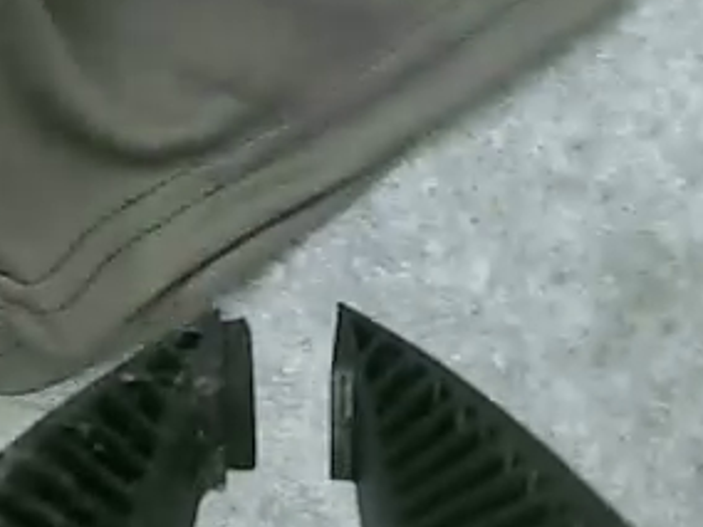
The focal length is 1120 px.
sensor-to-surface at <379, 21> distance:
23 centimetres
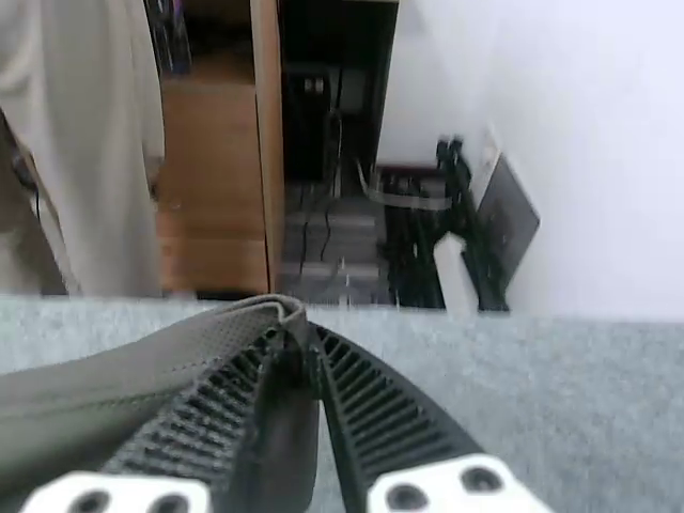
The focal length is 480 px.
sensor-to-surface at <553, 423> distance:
31 centimetres
